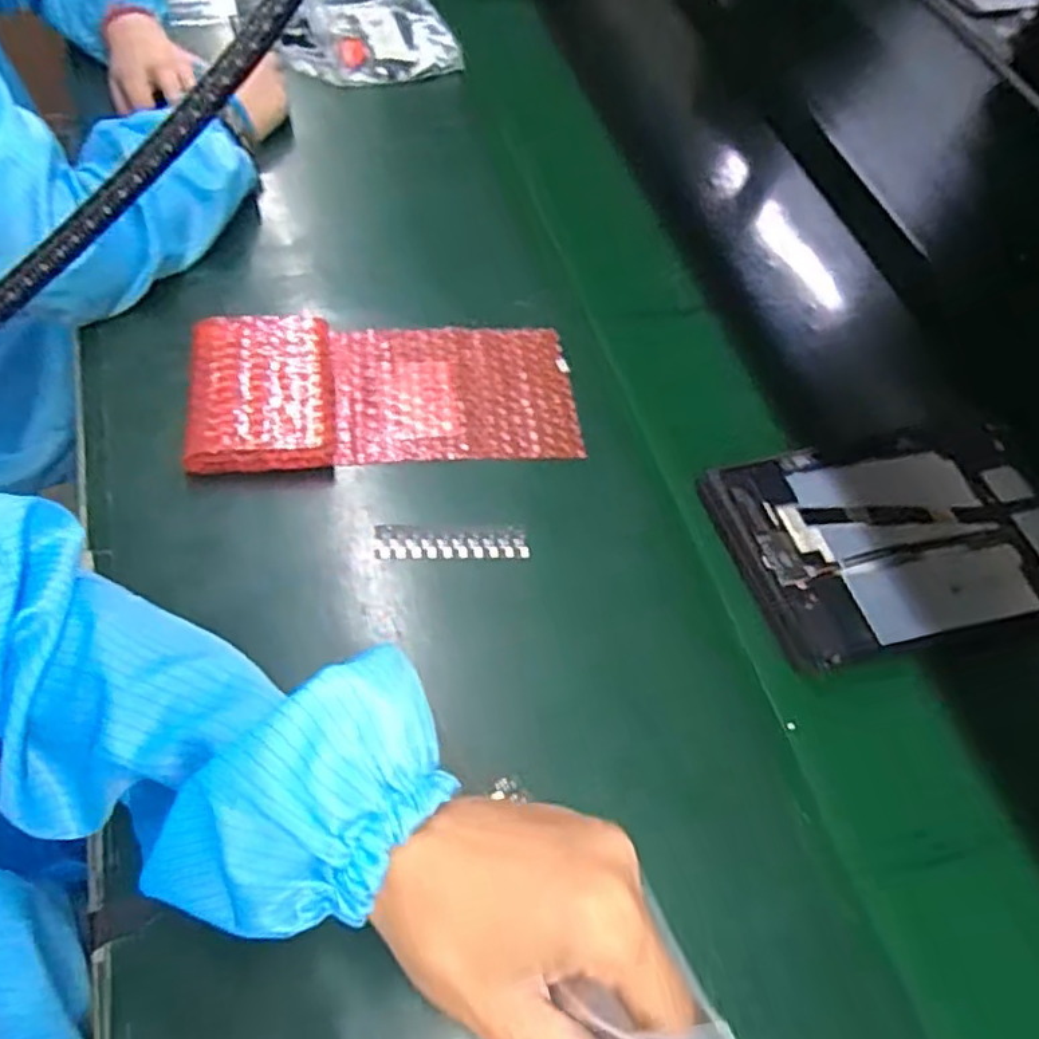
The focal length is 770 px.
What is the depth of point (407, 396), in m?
0.522
